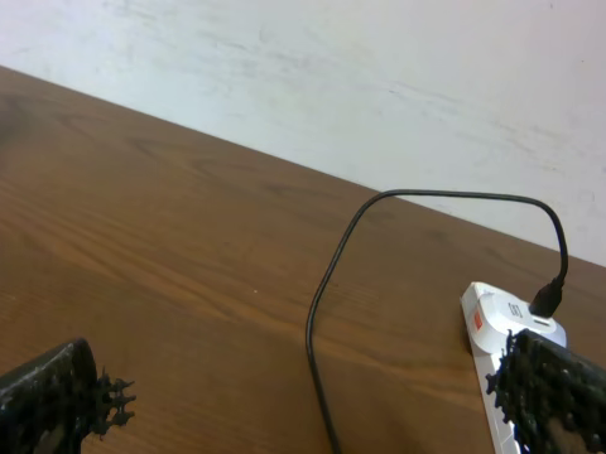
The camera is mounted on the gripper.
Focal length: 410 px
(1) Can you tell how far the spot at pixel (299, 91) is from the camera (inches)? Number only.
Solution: 22.8
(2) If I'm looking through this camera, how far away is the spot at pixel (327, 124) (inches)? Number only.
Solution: 23.3
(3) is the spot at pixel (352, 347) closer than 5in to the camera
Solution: Nope.
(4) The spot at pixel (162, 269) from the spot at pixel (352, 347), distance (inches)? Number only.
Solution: 6.8
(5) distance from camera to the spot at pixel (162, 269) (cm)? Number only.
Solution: 35.1
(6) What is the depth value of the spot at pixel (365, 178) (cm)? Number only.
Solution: 61.7
